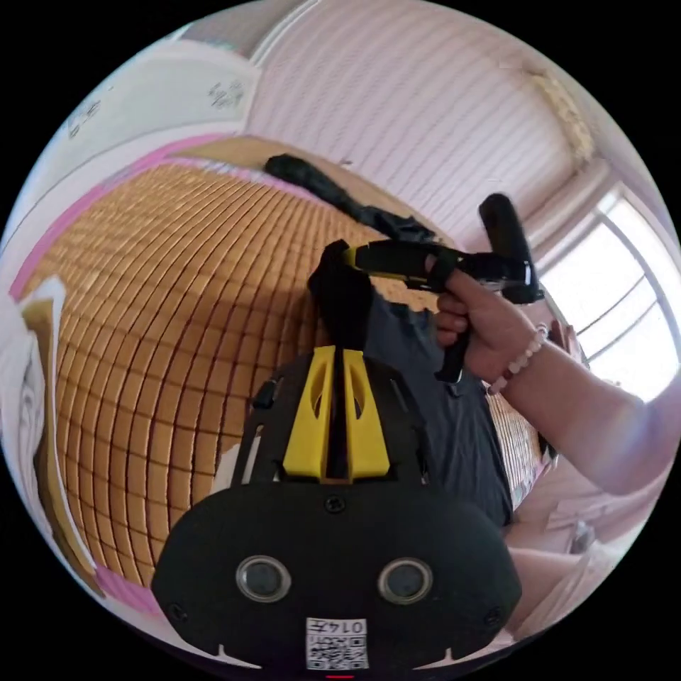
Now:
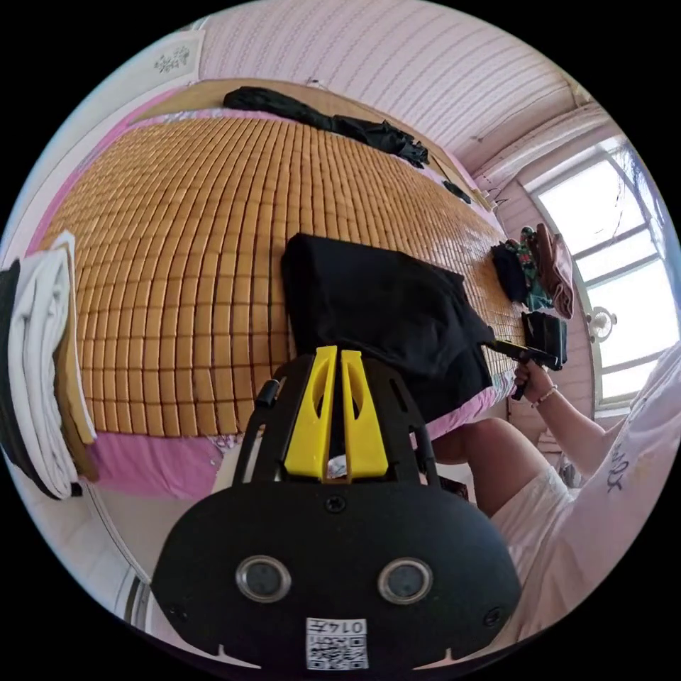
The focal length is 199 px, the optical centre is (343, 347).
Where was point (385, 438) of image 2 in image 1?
on the gripper
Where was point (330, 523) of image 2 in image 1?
on the gripper
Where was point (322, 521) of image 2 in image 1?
on the gripper
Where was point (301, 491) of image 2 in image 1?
on the gripper
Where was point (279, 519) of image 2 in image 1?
on the gripper
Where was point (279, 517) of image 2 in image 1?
on the gripper
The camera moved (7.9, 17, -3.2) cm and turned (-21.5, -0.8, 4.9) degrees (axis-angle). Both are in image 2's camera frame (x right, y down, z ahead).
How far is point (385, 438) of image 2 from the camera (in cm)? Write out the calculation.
Same point in image 1: it moves with the camera, so can't triangulate
Estimated depth: about 7.0 cm
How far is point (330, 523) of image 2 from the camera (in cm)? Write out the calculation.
Same point in image 1: it moves with the camera, so can't triangulate
Estimated depth: about 4.1 cm
